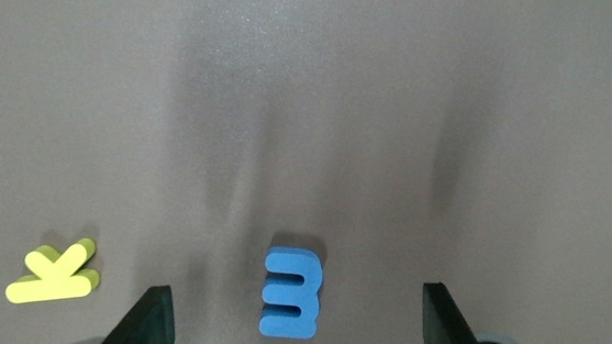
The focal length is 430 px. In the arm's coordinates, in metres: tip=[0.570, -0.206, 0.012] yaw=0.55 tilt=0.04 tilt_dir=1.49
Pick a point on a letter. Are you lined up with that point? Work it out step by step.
Letter: at (293, 293)
Where the gripper would land: (299, 279)
Error right in the image ≈ -0.002 m
Error up in the image ≈ -0.006 m
Image right, in the arm's axes = (cos(yaw), sin(yaw)) = (cos(0.55), sin(0.55)) = (0.853, 0.523)
Image up, in the arm's axes = (-sin(yaw), cos(yaw)) = (-0.523, 0.853)
Move = error right × image right + error up × image up = -0.002 × (0.853, 0.523) + (-0.006) × (-0.523, 0.853) = (0.001, -0.006) m
New position = tip + move = (0.570, -0.206) + (0.001, -0.006) = (0.571, -0.212) m
Length of the move = √(0.001² + (-0.006)²) = 0.006 m
Lined up (within 0.02 m)? 0.006 < 0.02, so yes
